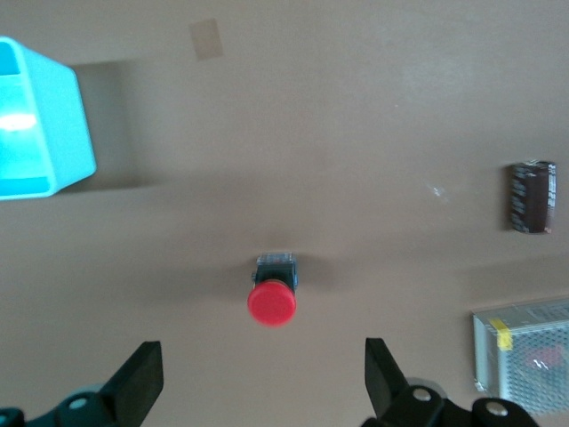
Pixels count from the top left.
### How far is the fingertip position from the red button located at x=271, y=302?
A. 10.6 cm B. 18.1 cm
A

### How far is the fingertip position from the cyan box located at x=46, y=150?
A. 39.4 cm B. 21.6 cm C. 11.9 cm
B

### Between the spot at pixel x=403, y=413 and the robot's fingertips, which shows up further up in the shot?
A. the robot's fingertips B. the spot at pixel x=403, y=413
A

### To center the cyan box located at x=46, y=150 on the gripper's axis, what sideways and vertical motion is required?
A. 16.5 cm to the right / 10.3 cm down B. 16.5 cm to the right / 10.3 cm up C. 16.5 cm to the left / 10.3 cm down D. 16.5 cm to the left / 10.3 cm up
D

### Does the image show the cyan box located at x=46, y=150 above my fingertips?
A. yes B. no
A

